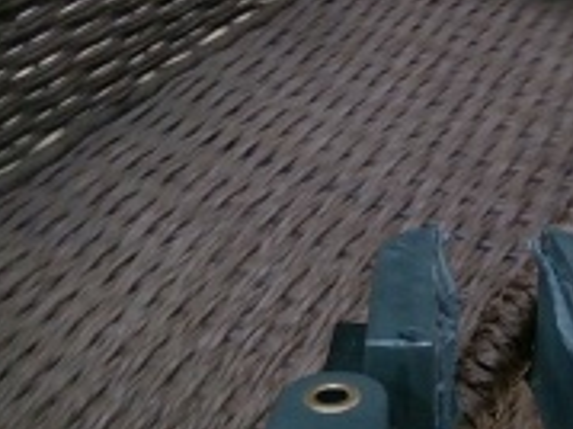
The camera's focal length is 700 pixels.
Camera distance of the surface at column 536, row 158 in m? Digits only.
0.271
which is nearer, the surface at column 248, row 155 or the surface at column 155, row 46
surface at column 248, row 155
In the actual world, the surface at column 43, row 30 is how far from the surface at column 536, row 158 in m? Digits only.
0.210
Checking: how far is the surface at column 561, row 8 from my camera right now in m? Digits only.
0.344
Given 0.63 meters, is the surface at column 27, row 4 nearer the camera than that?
Yes.
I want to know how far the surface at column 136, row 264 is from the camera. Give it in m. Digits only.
0.274
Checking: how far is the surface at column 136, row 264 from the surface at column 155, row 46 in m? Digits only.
0.127
